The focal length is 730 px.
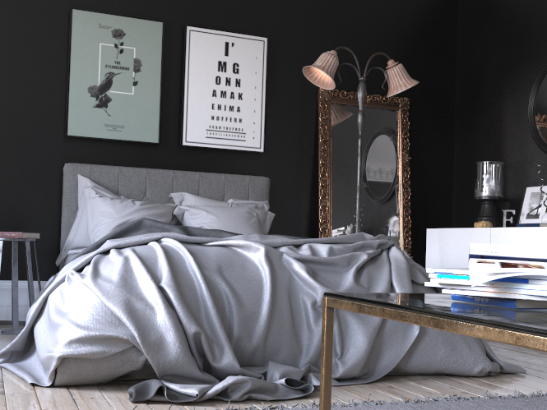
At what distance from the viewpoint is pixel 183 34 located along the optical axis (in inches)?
256

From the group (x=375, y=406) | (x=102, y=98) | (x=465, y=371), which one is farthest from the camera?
(x=102, y=98)

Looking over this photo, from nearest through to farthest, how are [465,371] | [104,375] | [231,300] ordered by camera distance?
[104,375] < [231,300] < [465,371]

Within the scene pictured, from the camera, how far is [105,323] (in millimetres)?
3349

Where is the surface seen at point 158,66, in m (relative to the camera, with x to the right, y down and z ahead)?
(-0.99, -1.20, 6.36)

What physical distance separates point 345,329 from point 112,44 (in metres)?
3.61

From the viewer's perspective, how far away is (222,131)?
6545mm

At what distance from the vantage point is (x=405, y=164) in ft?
23.5

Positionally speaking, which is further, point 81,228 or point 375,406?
point 81,228

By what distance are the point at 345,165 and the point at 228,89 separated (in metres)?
1.33

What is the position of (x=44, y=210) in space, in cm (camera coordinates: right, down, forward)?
(-188, 5, 601)

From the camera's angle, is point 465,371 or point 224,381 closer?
point 224,381

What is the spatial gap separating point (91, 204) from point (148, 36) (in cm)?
161

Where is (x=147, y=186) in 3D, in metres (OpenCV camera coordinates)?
(-1.06, -0.16, 6.16)

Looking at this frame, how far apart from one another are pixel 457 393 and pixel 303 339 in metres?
0.80

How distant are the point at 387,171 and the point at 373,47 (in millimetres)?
1232

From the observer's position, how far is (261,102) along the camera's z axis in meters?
6.70

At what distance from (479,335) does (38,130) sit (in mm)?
5310

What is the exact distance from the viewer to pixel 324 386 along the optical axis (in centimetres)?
189

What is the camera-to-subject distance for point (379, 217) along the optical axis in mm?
7015

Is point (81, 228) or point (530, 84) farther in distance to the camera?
point (530, 84)

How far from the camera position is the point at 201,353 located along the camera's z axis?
343 cm

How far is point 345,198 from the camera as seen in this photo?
6901 millimetres
